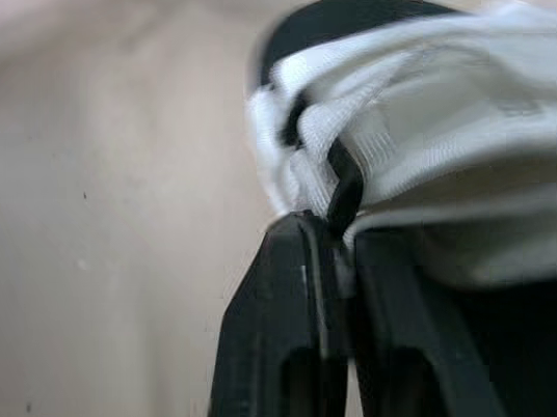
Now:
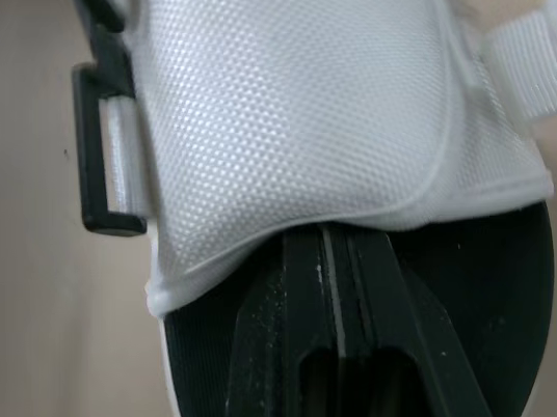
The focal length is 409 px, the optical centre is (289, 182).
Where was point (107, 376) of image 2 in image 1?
[125, 332]
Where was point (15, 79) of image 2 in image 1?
[12, 178]
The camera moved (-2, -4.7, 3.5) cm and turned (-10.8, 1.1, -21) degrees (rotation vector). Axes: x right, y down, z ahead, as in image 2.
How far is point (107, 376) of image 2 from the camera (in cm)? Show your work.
Match in image 1: (125, 332)
Lens distortion: small
Corrected for the turn = (125, 332) rotated by (10.8, -1.1, 21) degrees = (94, 185)
Shift in y = 185 − 376 = -191 px
Pixels from centre = 185 − 182 = 3 px
Depth = (focal length × move down − pixels from centre × move ahead) ÷ shift = (409 × (-4.7) − 3 × 3.5) ÷ (-191) = (-1922.3 − 10.5) ÷ (-191) = -1932.8 ÷ (-191) = 10.1 cm
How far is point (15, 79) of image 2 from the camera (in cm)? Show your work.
Match in image 1: (12, 178)
Lens distortion: small
Corrected for the turn = (12, 178) rotated by (10.8, -1.1, 21) degrees = (23, -7)
Shift in y = -7 − 79 = -86 px
Pixels from centre = -7 − 182 = -189 px
Depth = (focal length × move down − pixels from centre × move ahead) ÷ shift = (409 × (-4.7) − (-189) × 3.5) ÷ (-86) = (-1922.3 − (-661.5)) ÷ (-86) = -1260.8 ÷ (-86) = 14.7 cm
